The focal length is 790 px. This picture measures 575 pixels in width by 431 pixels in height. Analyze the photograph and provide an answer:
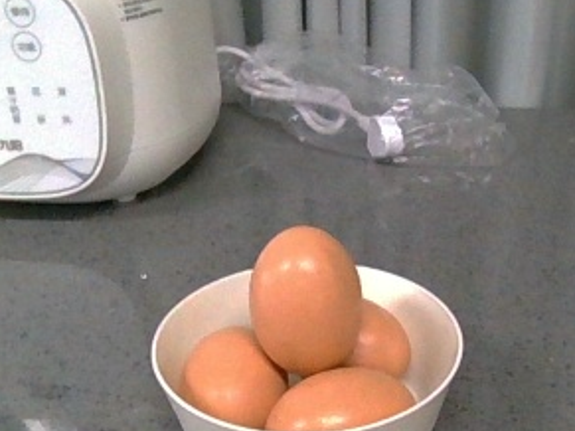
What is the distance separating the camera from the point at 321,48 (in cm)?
70.1

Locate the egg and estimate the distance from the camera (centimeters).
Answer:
[303, 299], 28.5 centimeters

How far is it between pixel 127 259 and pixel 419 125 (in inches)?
9.56

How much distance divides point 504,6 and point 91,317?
0.48 metres

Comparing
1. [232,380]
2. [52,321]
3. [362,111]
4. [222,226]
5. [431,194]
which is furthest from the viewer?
[362,111]

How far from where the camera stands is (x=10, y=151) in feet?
1.60

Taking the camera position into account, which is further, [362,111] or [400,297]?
[362,111]

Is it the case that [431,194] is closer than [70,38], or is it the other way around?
[70,38]

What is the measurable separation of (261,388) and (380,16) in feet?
1.60

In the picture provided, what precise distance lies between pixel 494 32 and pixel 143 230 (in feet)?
1.29

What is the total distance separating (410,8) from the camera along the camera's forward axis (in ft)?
2.30

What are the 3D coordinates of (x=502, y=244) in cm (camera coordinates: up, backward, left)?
(-1.8, -47.1, -13.1)

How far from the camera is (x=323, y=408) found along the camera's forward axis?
270 mm

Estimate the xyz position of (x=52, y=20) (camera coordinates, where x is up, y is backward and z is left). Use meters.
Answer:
(0.105, -0.453, 0.127)

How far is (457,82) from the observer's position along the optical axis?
59.9 centimetres

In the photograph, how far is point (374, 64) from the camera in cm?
72.6

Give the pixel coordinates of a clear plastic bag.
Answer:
(356, 113)

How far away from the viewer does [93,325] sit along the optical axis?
15.95 inches

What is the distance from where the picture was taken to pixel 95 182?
1.634 feet
